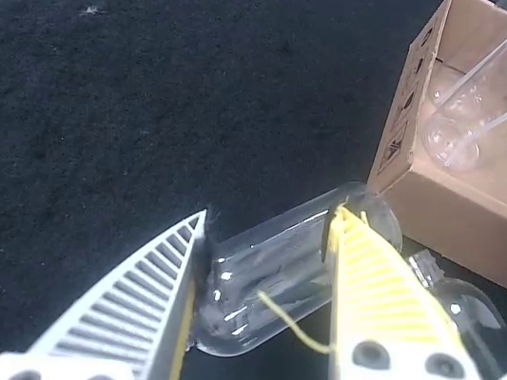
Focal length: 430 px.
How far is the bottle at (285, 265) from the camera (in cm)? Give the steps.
Actual size ≈ 4.0 cm
Edge pixels: (260, 224), (313, 311)
Size in the image = √((313 - 260)² + (311 - 224)²) = 102 px
Distance = focal length × actual size / size in the image = 430 × 4.0 / 102 = 16.9 cm
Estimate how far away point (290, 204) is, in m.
0.220
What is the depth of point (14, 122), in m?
0.206
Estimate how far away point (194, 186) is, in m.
0.212
